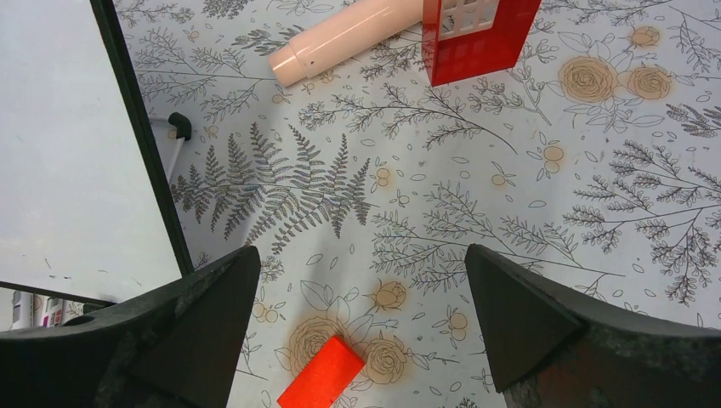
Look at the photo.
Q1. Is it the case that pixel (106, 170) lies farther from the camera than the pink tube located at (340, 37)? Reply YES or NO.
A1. NO

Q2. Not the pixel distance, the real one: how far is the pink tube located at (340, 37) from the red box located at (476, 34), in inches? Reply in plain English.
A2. I get 3.8 inches.

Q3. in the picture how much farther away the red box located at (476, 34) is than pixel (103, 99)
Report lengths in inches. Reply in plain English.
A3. It's 3.3 inches deeper.

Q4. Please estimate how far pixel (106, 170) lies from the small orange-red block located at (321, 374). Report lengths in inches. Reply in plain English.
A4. The distance is about 6.2 inches.

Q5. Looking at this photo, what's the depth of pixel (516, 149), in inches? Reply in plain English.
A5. It's about 10.0 inches away.

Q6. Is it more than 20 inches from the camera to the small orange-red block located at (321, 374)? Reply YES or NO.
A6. NO

